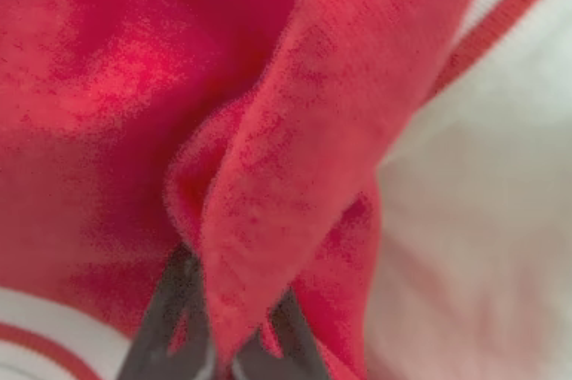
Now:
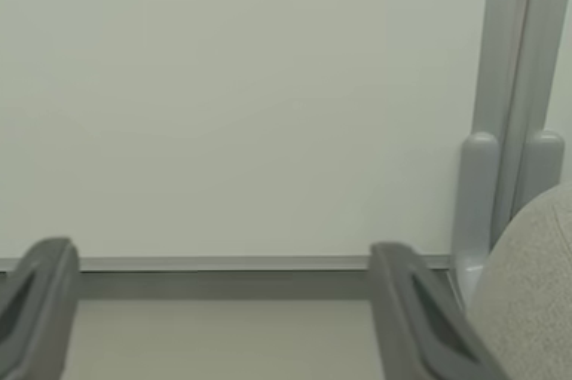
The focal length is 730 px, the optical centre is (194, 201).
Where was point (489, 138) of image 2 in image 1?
out of view
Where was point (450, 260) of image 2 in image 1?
out of view
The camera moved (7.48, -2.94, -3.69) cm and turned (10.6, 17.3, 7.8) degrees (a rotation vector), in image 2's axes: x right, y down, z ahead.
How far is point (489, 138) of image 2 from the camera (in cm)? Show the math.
Same point in image 1: out of view, so can't triangulate
Depth ≈ 77.2 cm
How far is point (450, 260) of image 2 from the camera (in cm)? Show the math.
Same point in image 1: out of view, so can't triangulate
Depth ≈ 85.2 cm
